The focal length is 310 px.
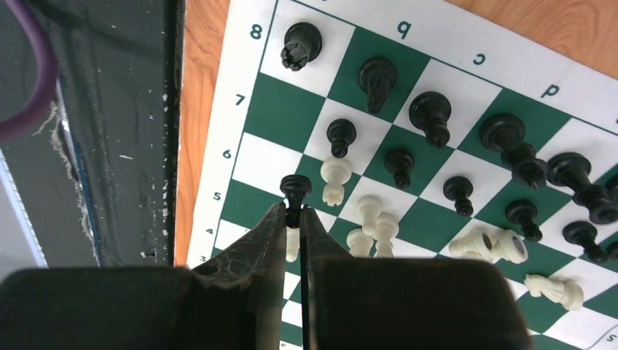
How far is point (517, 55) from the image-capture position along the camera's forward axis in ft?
0.444

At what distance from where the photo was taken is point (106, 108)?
18.6 centimetres

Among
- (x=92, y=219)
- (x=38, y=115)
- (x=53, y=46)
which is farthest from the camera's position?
(x=92, y=219)

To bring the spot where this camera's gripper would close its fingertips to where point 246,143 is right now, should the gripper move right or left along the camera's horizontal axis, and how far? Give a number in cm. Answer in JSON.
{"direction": "left", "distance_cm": 2.9}

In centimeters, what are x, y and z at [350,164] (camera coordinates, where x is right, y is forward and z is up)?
(2.5, 18.1, 0.5)

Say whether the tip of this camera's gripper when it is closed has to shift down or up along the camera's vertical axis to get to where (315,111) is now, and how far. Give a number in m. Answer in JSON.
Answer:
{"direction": "up", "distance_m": 0.050}

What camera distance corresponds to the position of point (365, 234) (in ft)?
0.672

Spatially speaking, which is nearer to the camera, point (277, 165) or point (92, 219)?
point (277, 165)

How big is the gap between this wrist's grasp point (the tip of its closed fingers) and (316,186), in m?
0.048

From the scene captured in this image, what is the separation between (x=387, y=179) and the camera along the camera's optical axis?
7.21 inches

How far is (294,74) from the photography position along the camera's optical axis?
0.156m

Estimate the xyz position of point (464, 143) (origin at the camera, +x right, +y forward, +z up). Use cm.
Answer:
(8.3, 16.3, 1.6)

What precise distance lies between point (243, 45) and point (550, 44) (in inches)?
5.38

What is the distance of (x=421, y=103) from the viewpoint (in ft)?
0.490

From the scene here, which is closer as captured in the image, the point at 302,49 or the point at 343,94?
the point at 302,49

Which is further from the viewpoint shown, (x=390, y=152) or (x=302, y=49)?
(x=390, y=152)

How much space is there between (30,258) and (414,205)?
1.158 ft

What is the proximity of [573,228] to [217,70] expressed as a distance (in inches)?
8.60

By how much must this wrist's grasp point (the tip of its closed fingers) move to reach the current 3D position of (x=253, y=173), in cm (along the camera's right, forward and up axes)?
(-2.7, 4.7, 1.8)

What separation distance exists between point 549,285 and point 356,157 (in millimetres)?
158

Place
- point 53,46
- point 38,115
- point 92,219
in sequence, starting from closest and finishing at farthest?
point 38,115, point 53,46, point 92,219

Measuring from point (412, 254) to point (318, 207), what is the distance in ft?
0.245

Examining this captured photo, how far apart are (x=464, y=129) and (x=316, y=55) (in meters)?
0.084

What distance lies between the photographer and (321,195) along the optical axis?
19.8cm

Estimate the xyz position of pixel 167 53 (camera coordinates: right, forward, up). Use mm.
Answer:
(-72, 161, 62)

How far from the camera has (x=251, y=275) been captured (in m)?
0.067

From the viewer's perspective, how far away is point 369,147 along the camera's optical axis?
17.3cm
